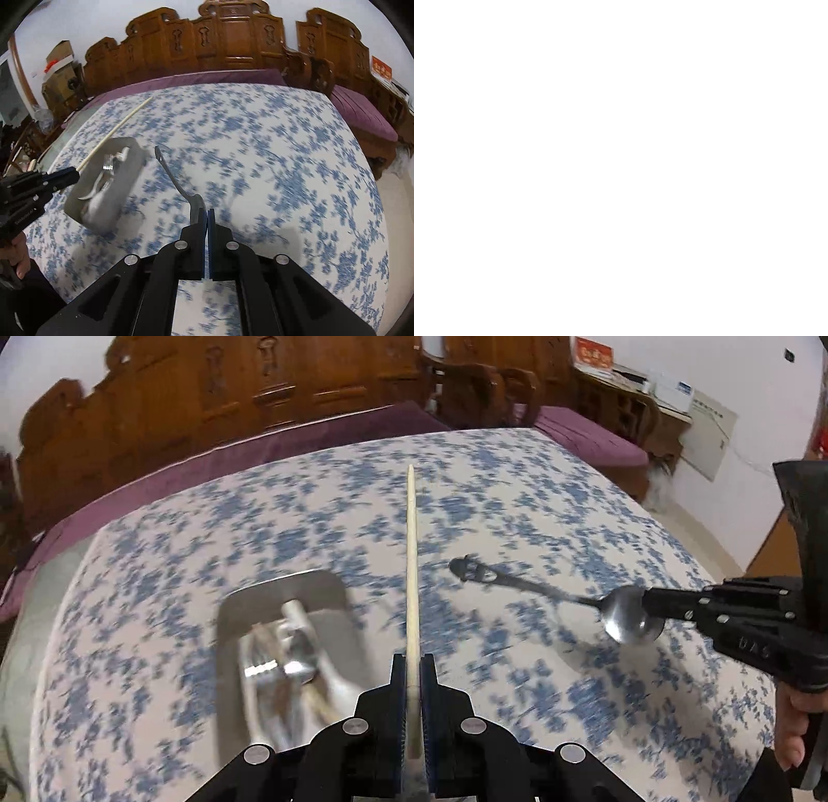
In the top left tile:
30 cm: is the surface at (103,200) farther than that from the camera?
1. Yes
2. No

2

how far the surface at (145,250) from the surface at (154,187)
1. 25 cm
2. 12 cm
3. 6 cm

2

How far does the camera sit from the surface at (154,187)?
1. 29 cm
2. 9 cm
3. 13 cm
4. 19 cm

1

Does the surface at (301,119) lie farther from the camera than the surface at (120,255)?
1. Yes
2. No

1

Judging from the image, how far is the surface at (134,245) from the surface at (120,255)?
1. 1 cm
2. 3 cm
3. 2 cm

2

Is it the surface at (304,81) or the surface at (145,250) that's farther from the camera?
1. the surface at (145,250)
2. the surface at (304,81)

2

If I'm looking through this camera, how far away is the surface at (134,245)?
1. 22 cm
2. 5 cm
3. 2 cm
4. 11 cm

1

